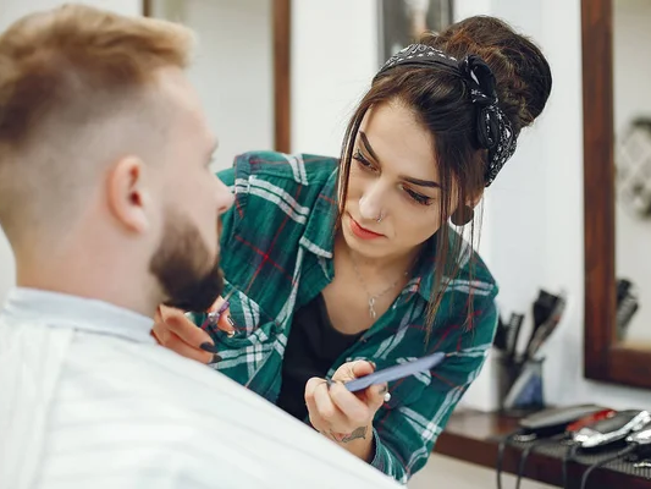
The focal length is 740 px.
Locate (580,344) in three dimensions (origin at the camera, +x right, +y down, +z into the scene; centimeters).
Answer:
(65, 25, 186)

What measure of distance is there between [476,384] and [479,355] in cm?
57

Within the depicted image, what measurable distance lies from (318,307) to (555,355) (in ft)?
2.70

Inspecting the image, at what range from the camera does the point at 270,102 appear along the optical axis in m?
2.64

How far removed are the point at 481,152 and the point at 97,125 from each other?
2.19 ft

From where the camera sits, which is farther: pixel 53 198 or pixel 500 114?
pixel 500 114

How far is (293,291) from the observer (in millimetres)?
1357

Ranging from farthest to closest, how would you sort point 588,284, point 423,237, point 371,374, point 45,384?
point 588,284
point 423,237
point 371,374
point 45,384

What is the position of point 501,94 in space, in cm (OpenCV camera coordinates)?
(29, -24, 120)

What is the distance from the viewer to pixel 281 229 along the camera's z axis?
1.37 m

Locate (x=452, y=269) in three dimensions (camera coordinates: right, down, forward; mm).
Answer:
(234, 46, 1352)

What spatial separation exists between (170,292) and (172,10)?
2177 mm

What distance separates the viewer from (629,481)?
1348 mm

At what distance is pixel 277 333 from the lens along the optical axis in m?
1.34

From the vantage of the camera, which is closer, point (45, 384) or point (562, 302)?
point (45, 384)

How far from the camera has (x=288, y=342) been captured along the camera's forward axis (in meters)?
1.37

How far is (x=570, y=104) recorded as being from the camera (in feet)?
6.13

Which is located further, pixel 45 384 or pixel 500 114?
pixel 500 114

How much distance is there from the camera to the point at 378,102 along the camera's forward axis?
1191 millimetres

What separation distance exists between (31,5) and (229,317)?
1.94 metres

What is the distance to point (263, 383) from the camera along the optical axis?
133cm

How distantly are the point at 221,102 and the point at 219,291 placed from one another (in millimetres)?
1931

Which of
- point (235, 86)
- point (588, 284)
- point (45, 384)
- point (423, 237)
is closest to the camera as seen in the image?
point (45, 384)
